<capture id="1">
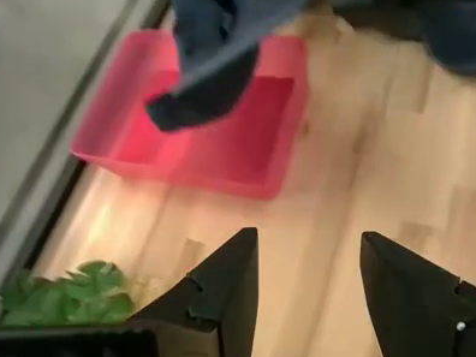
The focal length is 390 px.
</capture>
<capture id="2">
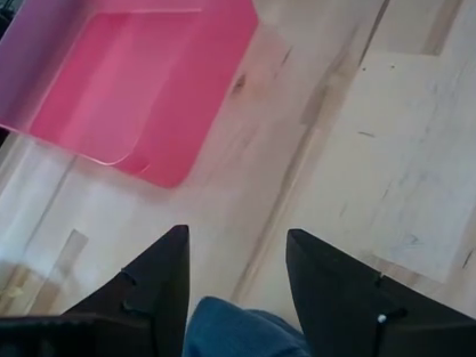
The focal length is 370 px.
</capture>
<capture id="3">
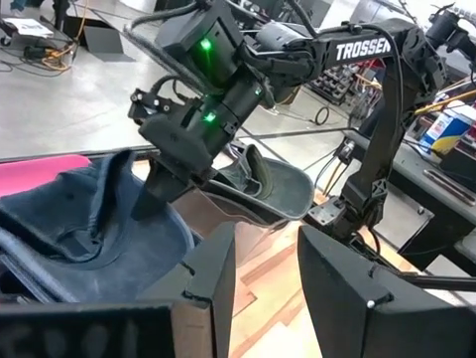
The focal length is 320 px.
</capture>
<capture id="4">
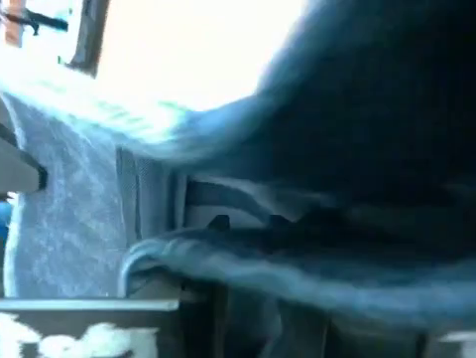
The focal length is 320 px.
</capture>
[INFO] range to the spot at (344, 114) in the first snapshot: 17.4 in
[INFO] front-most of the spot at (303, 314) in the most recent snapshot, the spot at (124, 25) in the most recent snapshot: The spot at (303, 314) in the most recent snapshot
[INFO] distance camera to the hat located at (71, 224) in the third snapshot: 15.2 in
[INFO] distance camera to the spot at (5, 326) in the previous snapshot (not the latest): 1.4 in
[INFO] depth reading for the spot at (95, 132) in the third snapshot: 91.5 in
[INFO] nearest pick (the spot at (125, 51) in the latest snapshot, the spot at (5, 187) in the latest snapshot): The spot at (5, 187) in the latest snapshot
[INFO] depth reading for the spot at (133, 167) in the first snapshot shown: 18.2 in
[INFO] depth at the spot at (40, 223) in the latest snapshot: 6.7 in
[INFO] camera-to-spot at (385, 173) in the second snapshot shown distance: 8.6 in
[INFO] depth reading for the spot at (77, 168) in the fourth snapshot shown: 6.3 in
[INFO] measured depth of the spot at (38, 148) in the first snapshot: 76.8 in
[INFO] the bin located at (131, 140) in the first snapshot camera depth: 21.0 in
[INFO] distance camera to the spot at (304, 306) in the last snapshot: 3.0 in
